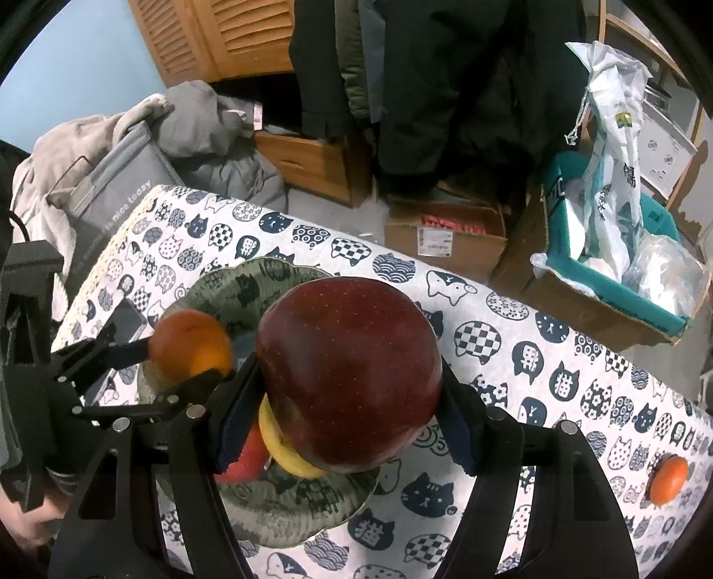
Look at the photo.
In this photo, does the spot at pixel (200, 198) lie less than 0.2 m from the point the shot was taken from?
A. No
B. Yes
A
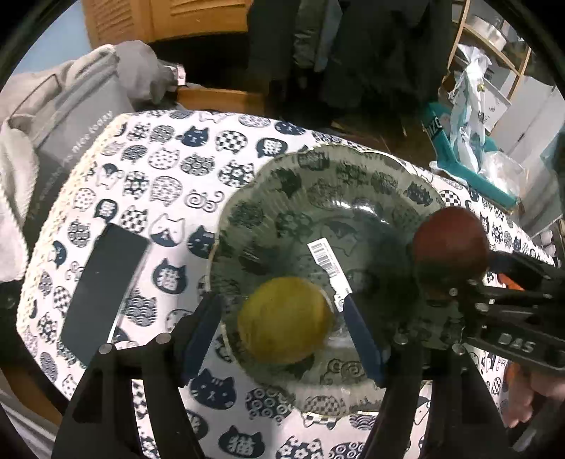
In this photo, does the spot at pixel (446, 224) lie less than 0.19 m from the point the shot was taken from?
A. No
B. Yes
B
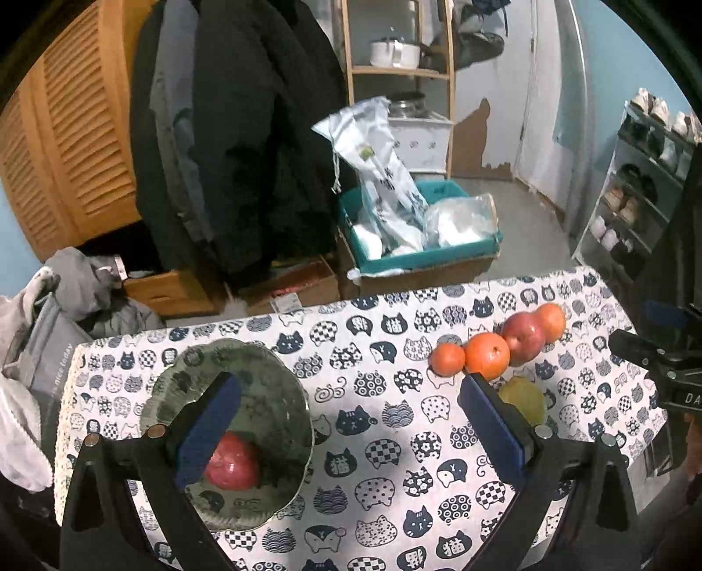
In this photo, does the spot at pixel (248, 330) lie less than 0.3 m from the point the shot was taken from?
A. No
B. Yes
A
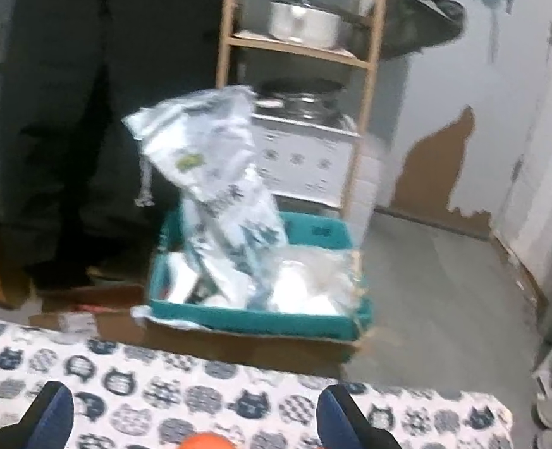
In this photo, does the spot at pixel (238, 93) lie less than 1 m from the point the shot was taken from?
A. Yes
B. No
A
